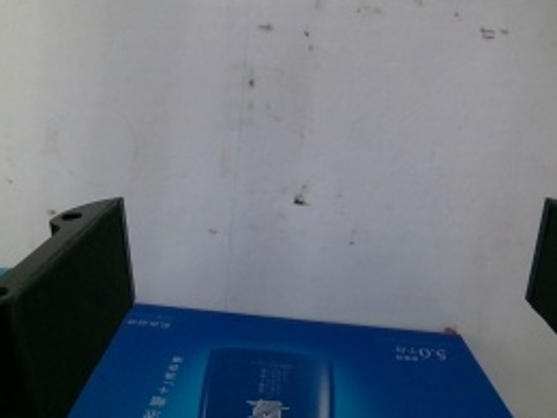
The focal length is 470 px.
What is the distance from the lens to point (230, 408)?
21.8 cm

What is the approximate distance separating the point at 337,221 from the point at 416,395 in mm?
111

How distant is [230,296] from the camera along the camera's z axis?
1.016 ft

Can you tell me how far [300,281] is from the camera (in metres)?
0.307

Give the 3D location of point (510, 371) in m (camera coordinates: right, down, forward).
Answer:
(0.164, 0.115, 0.321)

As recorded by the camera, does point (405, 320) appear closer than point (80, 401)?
No

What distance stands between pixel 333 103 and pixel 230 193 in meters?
0.084

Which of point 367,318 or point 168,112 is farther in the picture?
point 367,318

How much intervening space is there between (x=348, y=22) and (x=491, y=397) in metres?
0.221

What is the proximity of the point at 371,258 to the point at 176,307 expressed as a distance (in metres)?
0.133

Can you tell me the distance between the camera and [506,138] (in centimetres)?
28.0

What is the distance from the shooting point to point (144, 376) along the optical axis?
0.237 m

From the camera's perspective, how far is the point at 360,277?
30.5 cm

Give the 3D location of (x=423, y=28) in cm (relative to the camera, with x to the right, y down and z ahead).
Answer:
(8.3, -10.3, 26.4)

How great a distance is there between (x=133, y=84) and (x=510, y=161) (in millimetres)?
234

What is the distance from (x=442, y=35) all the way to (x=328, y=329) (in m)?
0.192

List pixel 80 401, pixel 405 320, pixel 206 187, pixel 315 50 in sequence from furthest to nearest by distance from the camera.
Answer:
pixel 405 320 > pixel 206 187 > pixel 315 50 > pixel 80 401

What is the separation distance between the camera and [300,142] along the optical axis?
28.4 centimetres

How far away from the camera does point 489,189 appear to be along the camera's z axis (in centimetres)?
28.8

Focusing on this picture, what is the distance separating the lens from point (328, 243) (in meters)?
0.300

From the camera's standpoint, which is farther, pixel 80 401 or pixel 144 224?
pixel 144 224

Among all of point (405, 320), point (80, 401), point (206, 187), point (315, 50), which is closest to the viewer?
point (80, 401)

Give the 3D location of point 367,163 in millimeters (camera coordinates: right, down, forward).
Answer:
(55, -28, 286)
